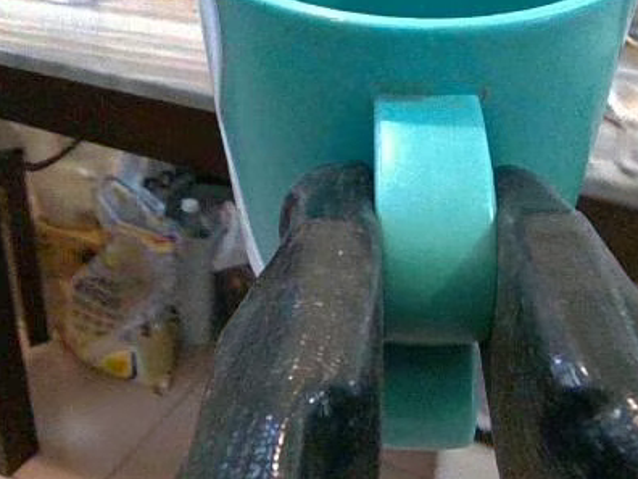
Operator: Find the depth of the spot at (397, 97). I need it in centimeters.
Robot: 8.8 centimeters
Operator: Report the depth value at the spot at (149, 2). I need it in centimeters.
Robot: 92.2 centimeters
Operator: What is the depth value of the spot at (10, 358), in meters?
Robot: 1.017 meters
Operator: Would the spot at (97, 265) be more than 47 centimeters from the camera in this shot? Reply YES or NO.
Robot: YES
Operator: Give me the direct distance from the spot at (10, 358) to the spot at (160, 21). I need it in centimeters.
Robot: 54.9 centimeters
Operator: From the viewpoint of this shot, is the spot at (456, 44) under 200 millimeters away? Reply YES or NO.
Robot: YES
